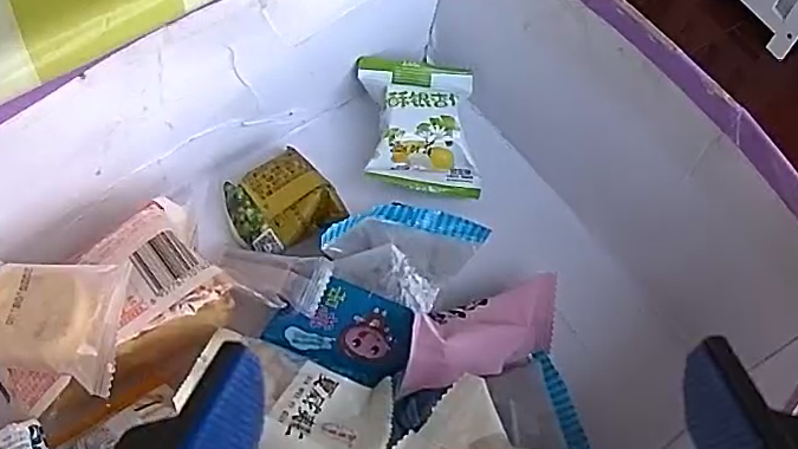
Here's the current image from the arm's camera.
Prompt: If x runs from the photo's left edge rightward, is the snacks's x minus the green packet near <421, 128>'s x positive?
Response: no

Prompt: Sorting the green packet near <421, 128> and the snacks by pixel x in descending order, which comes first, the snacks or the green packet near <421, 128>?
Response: the green packet

